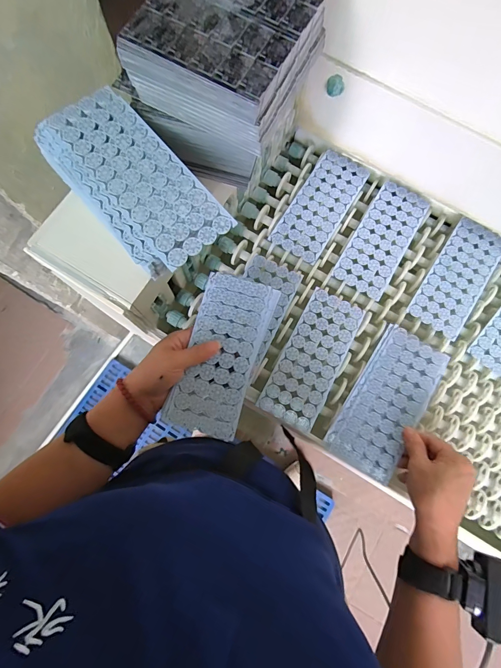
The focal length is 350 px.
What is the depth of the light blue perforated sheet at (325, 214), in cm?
55.6
